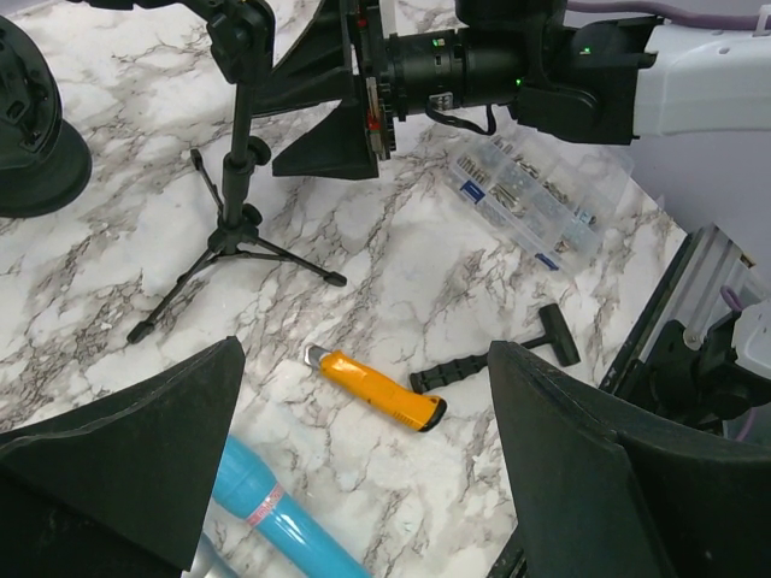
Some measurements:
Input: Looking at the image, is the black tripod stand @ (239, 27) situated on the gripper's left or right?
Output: Hmm, left.
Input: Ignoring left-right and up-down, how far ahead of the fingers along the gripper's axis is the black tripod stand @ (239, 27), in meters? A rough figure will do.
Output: The black tripod stand @ (239, 27) is 0.14 m ahead.
